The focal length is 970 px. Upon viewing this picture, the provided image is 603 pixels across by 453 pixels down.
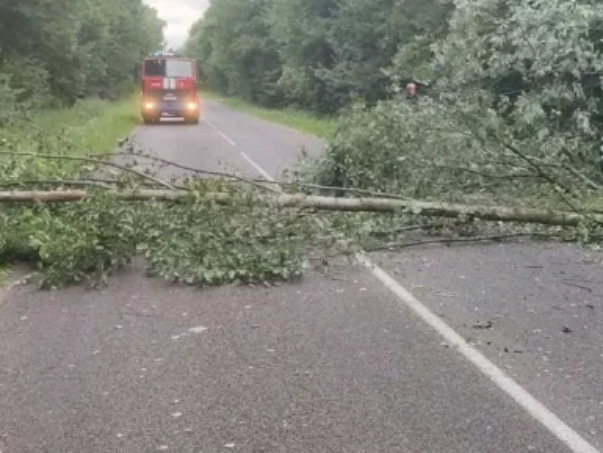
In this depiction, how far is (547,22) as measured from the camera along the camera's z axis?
17.2 m

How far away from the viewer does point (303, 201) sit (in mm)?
10878

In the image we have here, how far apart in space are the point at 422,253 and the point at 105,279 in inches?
138

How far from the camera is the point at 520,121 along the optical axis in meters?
15.8

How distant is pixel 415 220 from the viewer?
38.7ft

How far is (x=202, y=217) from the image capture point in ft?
33.6

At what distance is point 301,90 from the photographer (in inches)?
1819

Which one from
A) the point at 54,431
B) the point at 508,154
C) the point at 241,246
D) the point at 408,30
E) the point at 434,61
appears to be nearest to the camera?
the point at 54,431

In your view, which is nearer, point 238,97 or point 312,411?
point 312,411

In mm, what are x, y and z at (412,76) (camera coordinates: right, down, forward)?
(2562, -3458, 22387)

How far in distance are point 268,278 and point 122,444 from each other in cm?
447

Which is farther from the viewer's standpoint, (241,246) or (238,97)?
(238,97)

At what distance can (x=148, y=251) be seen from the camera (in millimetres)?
10075

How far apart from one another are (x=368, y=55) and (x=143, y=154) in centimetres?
2796

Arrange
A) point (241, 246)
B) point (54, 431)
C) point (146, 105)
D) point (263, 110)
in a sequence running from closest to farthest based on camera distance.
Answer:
point (54, 431) < point (241, 246) < point (146, 105) < point (263, 110)

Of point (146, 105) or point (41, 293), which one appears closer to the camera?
point (41, 293)

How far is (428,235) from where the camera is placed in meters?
11.7

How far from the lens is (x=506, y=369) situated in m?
6.32

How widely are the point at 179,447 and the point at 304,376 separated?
1.37 metres

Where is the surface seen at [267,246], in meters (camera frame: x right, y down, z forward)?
(-0.34, 0.21, 10.05)

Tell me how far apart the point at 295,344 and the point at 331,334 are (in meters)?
0.35

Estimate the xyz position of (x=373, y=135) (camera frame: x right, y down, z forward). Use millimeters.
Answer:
(971, -1219, 13087)

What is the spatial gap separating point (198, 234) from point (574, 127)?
9750 mm
